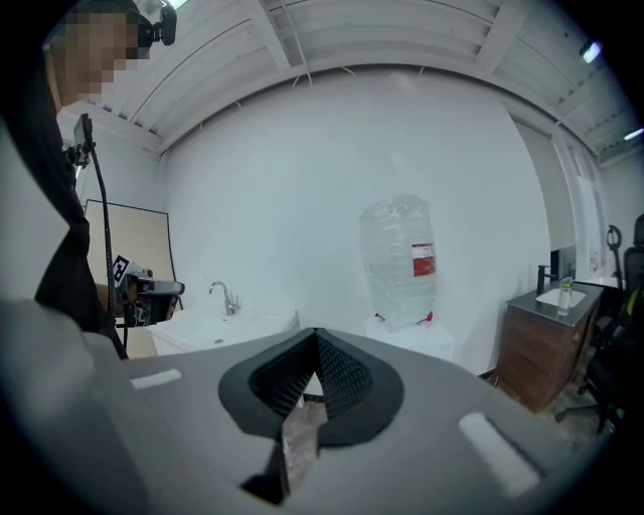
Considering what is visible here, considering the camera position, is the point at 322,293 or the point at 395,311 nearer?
the point at 395,311

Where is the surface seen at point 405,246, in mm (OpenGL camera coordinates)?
(275, 19, -438)

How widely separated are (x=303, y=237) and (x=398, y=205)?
0.611m

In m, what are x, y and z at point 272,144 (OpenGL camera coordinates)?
(-0.351, 0.843, -1.004)

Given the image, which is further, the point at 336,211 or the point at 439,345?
the point at 336,211

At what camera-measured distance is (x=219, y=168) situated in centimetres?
111.8

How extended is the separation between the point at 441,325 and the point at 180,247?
2037mm

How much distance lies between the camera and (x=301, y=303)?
3.092 feet

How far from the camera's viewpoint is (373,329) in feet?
1.791

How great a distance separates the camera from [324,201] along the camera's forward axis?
0.911m

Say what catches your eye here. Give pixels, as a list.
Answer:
- vanity [540,347]

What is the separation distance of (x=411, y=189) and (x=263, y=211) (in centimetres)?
97.4

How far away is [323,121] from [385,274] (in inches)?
45.35

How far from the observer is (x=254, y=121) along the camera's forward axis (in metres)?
1.054

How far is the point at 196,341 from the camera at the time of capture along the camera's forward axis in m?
0.576

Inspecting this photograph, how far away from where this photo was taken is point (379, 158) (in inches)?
32.89

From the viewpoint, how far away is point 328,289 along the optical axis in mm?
903
